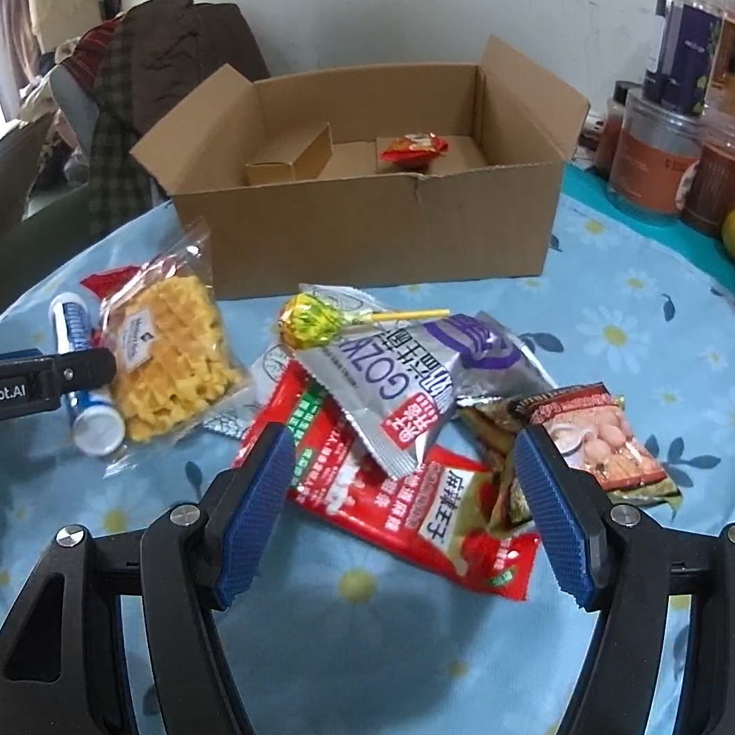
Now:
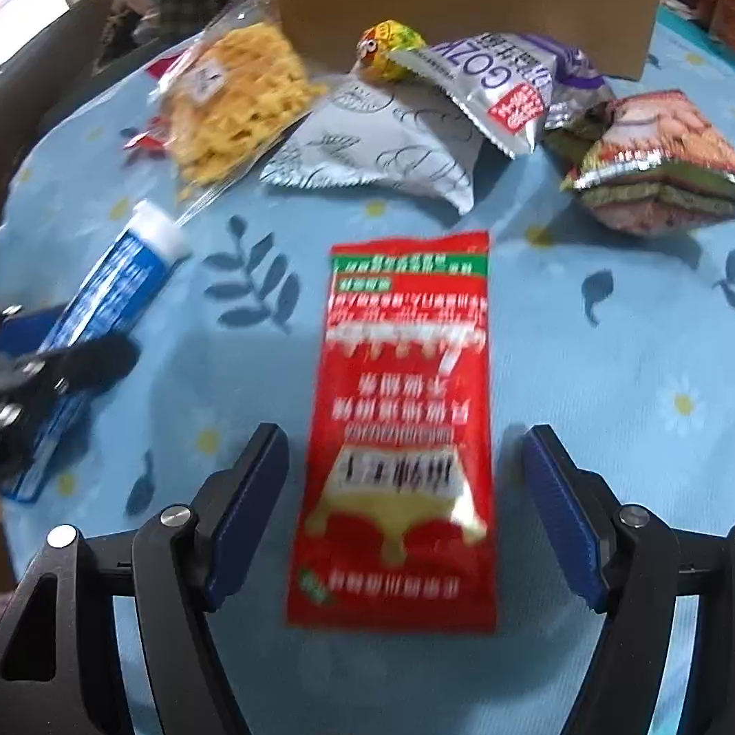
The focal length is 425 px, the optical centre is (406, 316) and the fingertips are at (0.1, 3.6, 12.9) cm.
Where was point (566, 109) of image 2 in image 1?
[480, 390]
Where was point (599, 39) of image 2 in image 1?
[503, 250]
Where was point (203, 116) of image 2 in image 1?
[132, 380]
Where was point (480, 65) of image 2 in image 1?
[381, 371]
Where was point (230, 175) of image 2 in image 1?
[154, 443]
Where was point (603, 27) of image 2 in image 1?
[507, 237]
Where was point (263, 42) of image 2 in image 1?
[189, 307]
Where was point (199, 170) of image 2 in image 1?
[129, 428]
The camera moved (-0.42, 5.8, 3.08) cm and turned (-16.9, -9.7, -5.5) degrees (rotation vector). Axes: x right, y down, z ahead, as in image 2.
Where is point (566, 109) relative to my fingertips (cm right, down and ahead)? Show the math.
In image 1: (480, 390)
Lens distortion: too large to triangulate
Estimated depth ≈ 15.4 cm
Right of the camera ≈ 6.7 cm
Down from the camera ≈ -8.7 cm
Offset = (right, down, depth) - fingertips = (6.7, -8.7, 15.4) - (0.1, 3.6, 12.9) = (6.6, -12.3, 2.5) cm
Would closing now pinch that exact spot? no
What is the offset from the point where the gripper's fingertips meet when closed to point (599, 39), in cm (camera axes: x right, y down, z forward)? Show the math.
In image 1: (503, 250)
Lens distortion: too large to triangulate
Estimated depth ≈ 18.5 cm
Right of the camera ≈ 10.9 cm
Down from the camera ≈ -15.7 cm
Offset = (right, down, depth) - fingertips = (10.9, -15.7, 18.5) - (0.1, 3.6, 12.9) = (10.8, -19.3, 5.6) cm
Would closing now pinch that exact spot? no
